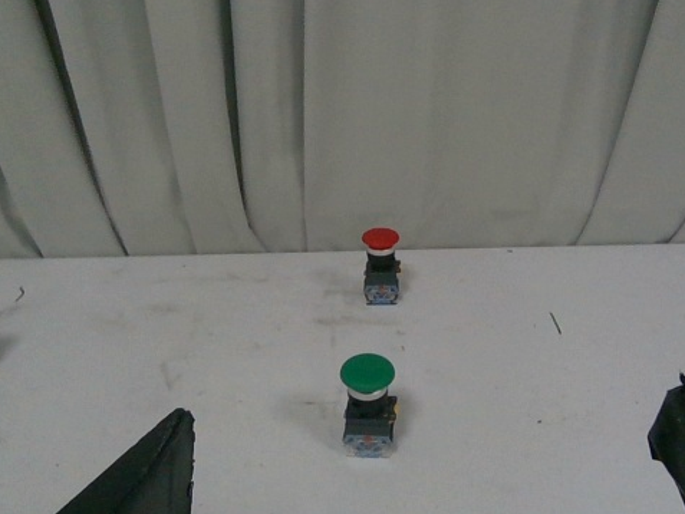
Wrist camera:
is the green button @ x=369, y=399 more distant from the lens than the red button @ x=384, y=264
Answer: No
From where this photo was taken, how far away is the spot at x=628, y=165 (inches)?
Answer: Around 24.3in
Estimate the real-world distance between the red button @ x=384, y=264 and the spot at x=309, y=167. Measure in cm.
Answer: Around 14.4cm
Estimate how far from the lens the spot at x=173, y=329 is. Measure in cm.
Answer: Around 58.2cm
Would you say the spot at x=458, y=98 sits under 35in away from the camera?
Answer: Yes
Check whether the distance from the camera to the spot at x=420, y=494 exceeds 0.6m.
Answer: No
